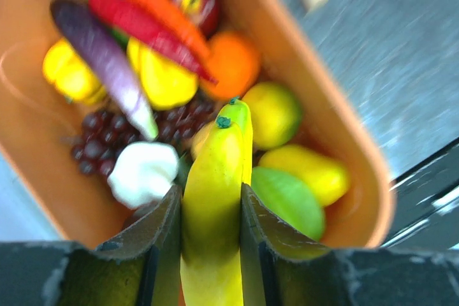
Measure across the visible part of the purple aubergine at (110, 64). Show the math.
True size ≈ 3.8 cm
Opposite edges: (97, 75), (125, 53)
Apparent size = √((125 - 97)² + (75 - 53)²) = 36 px
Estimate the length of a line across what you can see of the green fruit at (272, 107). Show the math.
True size ≈ 7.2 cm
Opposite edges: (265, 81), (282, 144)
Apparent size = √((282 - 265)² + (144 - 81)²) = 65 px
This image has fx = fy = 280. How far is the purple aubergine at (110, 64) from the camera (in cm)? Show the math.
Depth = focal length · true size / apparent size = 280 · 3.8 / 36 = 29.6 cm
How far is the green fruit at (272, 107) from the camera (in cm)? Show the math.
Depth = focal length · true size / apparent size = 280 · 7.2 / 65 = 31.0 cm
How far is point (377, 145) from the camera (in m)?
0.37
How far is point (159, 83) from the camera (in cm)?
30.3
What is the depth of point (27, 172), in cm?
25.9
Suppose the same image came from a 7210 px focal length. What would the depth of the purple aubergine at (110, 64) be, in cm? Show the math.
Depth = focal length · true size / apparent size = 7210 · 3.8 / 36 = 761.1 cm
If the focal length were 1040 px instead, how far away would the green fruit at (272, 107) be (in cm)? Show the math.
Depth = focal length · true size / apparent size = 1040 · 7.2 / 65 = 115.2 cm
